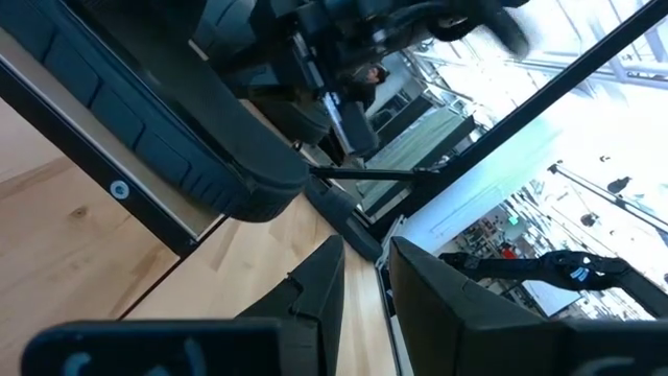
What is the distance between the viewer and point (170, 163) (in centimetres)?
15.9

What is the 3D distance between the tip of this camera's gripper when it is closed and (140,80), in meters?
0.121

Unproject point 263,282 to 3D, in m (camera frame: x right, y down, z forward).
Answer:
(-0.090, 0.112, 0.414)

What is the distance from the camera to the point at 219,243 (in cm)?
39.5

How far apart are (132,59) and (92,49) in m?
0.016

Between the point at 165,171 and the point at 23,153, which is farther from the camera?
the point at 23,153

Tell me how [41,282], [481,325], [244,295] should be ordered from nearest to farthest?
[481,325], [41,282], [244,295]

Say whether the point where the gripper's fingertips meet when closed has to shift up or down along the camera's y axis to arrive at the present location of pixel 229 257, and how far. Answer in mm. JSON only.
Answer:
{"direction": "down", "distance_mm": 58}

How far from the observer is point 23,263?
8.14 inches

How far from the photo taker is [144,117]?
0.152m

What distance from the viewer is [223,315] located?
32.8 cm

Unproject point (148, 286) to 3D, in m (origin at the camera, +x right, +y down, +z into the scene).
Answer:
(-0.147, 0.075, 0.262)

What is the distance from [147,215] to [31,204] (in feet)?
0.505

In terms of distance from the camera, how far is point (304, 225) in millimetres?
614

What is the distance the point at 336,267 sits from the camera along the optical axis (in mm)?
79

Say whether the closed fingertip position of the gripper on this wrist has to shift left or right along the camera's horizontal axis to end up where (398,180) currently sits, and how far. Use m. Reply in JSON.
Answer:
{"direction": "right", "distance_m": 0.140}

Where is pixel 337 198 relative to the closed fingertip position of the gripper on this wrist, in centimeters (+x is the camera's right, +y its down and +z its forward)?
(-0.9, -0.2, 62.3)

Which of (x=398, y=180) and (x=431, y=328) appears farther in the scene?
(x=398, y=180)

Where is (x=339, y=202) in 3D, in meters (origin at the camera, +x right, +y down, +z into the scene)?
(0.006, 0.023, 0.734)

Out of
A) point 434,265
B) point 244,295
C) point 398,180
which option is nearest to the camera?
point 434,265

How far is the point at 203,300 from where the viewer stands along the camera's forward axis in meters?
0.321

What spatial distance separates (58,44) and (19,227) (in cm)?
14.7

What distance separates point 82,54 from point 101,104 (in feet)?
0.069

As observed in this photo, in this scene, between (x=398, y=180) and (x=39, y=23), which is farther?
(x=398, y=180)

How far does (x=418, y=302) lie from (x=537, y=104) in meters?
0.784

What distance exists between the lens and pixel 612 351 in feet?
0.119

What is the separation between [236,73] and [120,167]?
0.364 ft
